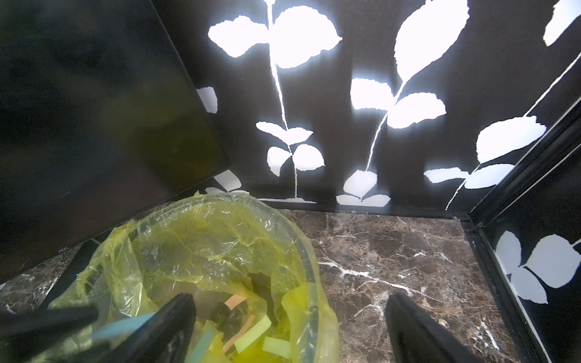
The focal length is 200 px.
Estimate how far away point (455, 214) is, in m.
0.529
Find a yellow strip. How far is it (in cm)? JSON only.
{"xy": [257, 330], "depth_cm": 35.2}
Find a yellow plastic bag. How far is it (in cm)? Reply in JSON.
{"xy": [216, 246], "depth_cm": 31.1}
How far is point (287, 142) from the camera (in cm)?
45.9
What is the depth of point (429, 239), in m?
0.476
